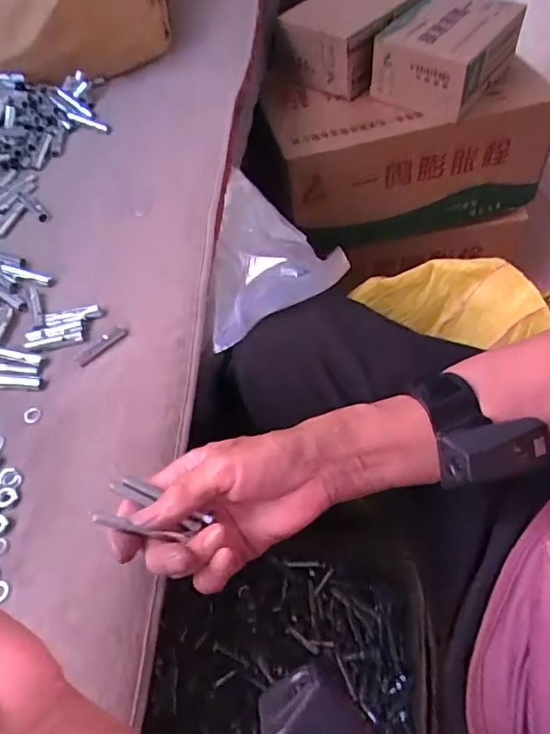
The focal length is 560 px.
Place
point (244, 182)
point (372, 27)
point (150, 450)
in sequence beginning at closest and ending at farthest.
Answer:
point (150, 450)
point (244, 182)
point (372, 27)

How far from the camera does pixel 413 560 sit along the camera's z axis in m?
0.633

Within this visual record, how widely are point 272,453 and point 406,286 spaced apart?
1.149 ft

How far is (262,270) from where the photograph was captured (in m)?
0.486

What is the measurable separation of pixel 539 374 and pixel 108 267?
1.154ft

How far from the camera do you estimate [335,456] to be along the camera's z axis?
0.336m

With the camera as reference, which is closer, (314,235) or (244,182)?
(244,182)

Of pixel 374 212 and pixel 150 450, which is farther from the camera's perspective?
pixel 374 212

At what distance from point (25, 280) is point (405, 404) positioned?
1.104ft

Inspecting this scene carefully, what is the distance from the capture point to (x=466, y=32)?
2.185ft

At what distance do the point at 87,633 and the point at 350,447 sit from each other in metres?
0.186

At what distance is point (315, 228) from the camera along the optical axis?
0.765m

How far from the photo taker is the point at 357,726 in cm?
57.4

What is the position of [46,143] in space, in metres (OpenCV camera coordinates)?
(-0.233, -0.229, 0.579)

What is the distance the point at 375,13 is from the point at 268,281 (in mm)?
628

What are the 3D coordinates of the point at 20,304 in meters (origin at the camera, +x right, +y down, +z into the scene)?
(-0.210, -0.052, 0.468)

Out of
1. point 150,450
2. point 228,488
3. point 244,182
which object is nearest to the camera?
point 228,488

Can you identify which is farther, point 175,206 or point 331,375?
point 175,206

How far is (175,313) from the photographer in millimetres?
455

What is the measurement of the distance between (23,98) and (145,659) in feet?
1.801

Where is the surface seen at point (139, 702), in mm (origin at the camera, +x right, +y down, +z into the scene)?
(-75, 185, 307)

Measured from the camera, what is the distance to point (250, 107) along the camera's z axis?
0.666 meters

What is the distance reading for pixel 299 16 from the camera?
2.444 feet
